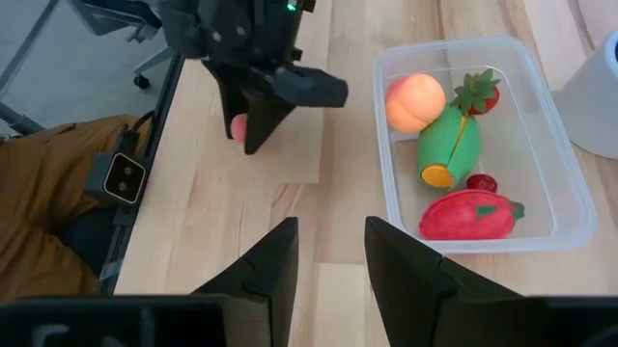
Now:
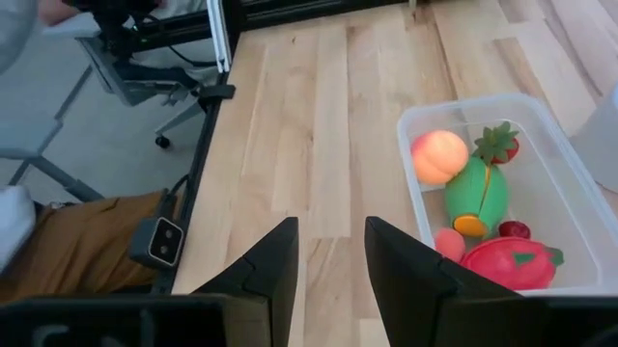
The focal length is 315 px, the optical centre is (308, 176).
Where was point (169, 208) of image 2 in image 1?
[130, 145]
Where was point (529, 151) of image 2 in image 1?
[509, 103]
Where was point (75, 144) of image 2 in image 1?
[44, 77]
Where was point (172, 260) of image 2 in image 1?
[132, 198]
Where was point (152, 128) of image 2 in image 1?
[129, 67]
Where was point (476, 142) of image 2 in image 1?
[456, 90]
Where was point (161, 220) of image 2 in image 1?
[119, 156]
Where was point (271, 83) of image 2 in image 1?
hidden
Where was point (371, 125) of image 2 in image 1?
[350, 68]
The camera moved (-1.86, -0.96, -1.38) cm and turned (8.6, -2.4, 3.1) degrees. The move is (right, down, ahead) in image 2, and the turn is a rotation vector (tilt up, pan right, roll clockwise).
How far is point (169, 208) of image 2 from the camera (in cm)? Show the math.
Match in image 1: (130, 145)
Lens distortion: small
Corrected for the turn = (130, 145) rotated by (-8.6, 2.4, -3.1) degrees = (147, 202)
Disparity in x = 147 − 169 = -22 px
Pixels from centre = 147 − 308 = -161 px
Depth = (focal length × move right − pixels from centre × move ahead) ÷ disparity = (315 × (-1.86) − (-161) × (-1.38)) ÷ (-22) = (-585.9 − 222.18) ÷ (-22) = -808.08 ÷ (-22) = 36.7 cm
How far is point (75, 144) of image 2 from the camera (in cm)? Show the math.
Match in image 1: (44, 77)
Lens distortion: small
Corrected for the turn = (44, 77) rotated by (-8.6, 2.4, -3.1) degrees = (70, 142)
Disparity in x = 70 − 75 = -5 px, too small to triangulate
Depth ≈ 176.7 cm
